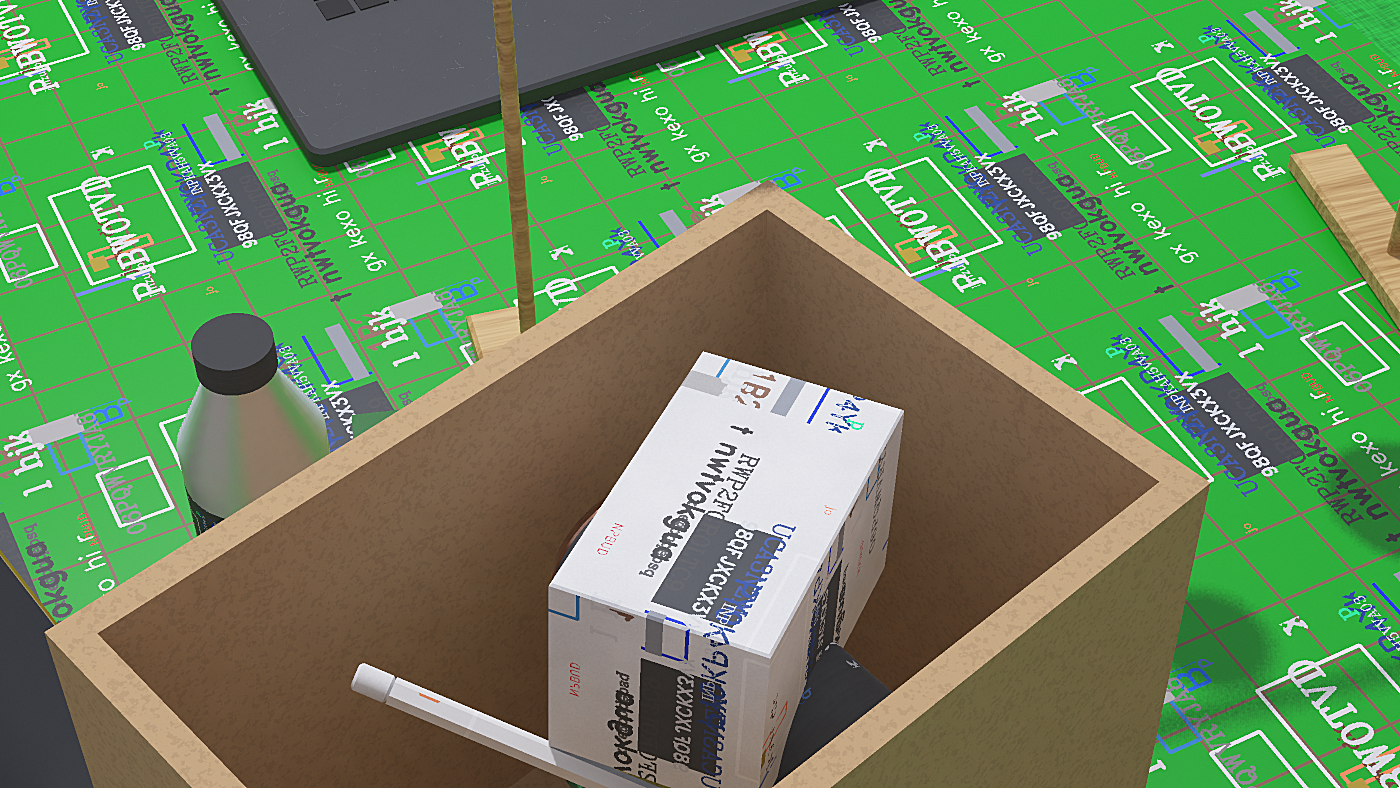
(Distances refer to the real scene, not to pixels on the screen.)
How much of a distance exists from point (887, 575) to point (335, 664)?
22.0 cm

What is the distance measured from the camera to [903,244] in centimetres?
117.1

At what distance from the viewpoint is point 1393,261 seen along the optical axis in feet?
3.748

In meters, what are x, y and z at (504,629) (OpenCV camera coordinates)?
(-0.071, 0.085, 0.885)

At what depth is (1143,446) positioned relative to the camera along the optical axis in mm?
777

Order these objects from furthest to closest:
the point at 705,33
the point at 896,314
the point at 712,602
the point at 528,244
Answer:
1. the point at 705,33
2. the point at 528,244
3. the point at 896,314
4. the point at 712,602

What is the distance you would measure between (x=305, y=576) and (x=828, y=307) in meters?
0.208

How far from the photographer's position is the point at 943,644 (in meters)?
0.918

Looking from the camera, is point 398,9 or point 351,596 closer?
point 351,596

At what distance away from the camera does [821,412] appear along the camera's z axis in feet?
2.611

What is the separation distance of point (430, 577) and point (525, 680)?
0.096 meters

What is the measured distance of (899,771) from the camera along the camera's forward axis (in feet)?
2.347

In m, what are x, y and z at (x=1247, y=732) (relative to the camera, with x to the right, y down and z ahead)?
(0.217, 0.134, 0.969)

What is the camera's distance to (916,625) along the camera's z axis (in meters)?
0.926

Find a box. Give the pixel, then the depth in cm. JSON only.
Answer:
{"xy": [720, 576], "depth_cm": 73.6}

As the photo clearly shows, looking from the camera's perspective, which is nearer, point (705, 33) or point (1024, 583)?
point (1024, 583)

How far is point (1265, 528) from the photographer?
104.4cm

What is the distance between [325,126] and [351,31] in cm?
7.7
